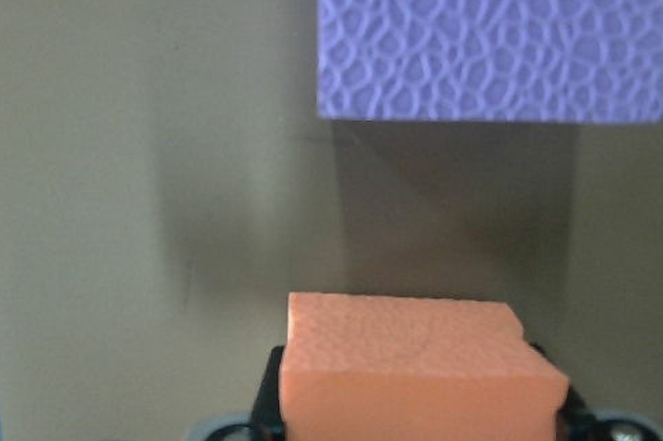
Input: Distance-wise, which is closer to the fingertips: the orange block at x=421, y=403 or the purple block at x=493, y=8?
Output: The orange block.
